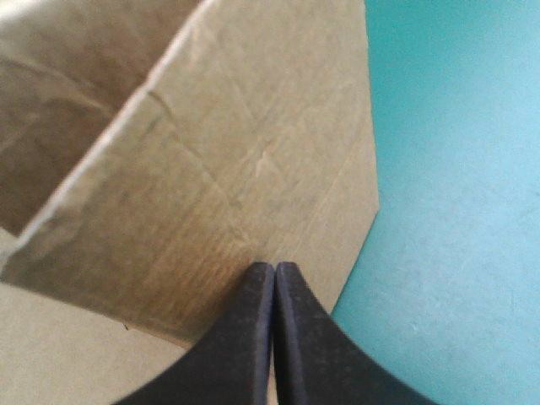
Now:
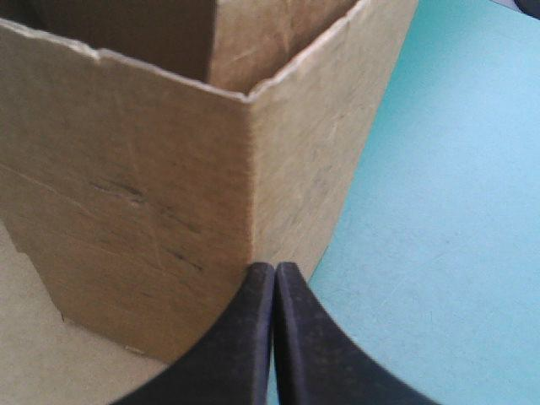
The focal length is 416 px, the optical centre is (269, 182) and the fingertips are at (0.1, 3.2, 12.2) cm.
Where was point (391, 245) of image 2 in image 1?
[460, 208]
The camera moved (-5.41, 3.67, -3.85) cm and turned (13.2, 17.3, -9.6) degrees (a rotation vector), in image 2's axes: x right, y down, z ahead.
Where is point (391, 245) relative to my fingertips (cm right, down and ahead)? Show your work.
Match in image 1: (460, 208)
Lens distortion: small
Corrected for the turn = (460, 208) rotated by (-13.2, -17.3, 9.6) degrees = (314, 322)
Shift in x = 314 - 391 = -77 px
Pixels from centre = 314 - 269 = 45 px
Depth = (focal length * move right - pixels from centre * move ahead) / shift = (416 * (-5.41) - 45 * (-3.85)) / (-77) = (-2250.56 - (-173.25)) / (-77) = -2077.31 / (-77) = 27.0 cm
Right of the camera = (x - centre x) * depth / focal length = (391 - 269) * 27.0 / 416 = 7.9 cm
Down from the camera = (y - centre y) * depth / focal length = (245 - 182) * 27.0 / 416 = 4.1 cm
From the fingertips = (right, down, depth) - fingertips = (7.9, 4.1, 27.0) - (0.1, 3.2, 12.2) = (7.8, 0.9, 14.8) cm
Between the fingers? no
